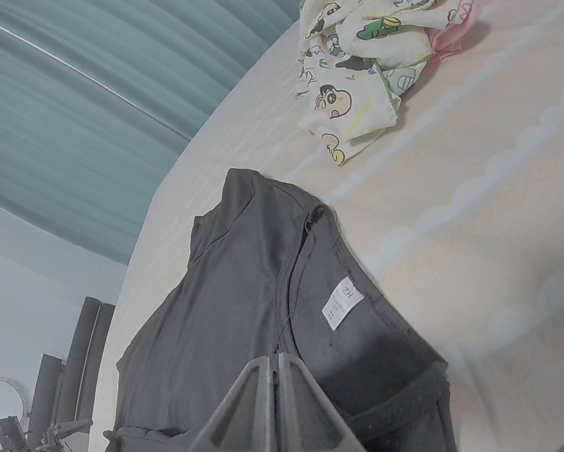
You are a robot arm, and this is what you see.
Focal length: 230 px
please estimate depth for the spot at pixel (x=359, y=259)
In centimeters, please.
16.3
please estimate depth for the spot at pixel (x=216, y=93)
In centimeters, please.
135.4
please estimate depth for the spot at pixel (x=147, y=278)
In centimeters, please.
57.0
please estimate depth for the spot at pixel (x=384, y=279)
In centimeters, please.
14.3
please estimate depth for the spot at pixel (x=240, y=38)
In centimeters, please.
115.5
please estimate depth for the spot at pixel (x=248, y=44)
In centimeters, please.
118.6
